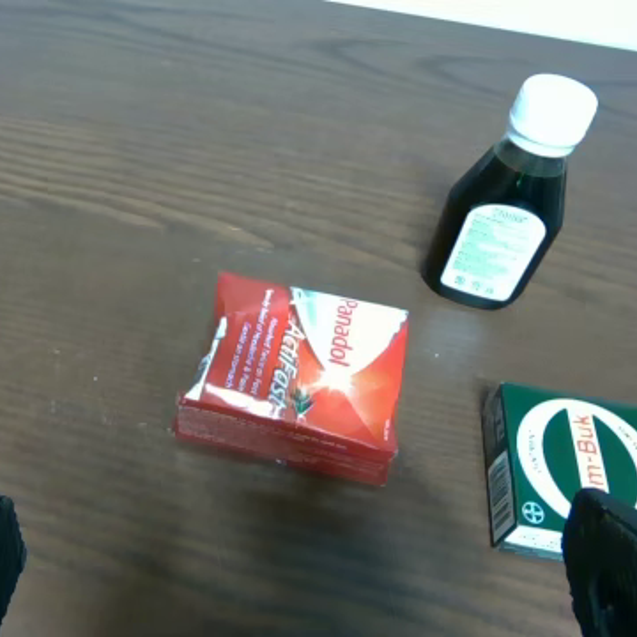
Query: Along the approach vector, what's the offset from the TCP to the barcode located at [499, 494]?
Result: Approximately 9.7 cm.
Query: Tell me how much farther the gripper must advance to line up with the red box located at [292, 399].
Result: Approximately 11.1 cm.
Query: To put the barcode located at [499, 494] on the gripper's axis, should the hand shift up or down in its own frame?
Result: Down.
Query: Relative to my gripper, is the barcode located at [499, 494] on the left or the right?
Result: Right.
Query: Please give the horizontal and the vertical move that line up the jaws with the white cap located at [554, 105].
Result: Right: 11.0 cm and up: 4.9 cm.
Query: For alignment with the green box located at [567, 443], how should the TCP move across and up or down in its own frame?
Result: Right: 11.2 cm and down: 6.8 cm.
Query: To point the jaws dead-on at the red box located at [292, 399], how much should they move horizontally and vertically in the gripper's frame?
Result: Right: 0.6 cm and down: 5.0 cm.
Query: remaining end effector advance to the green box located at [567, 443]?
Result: Approximately 10.7 cm.
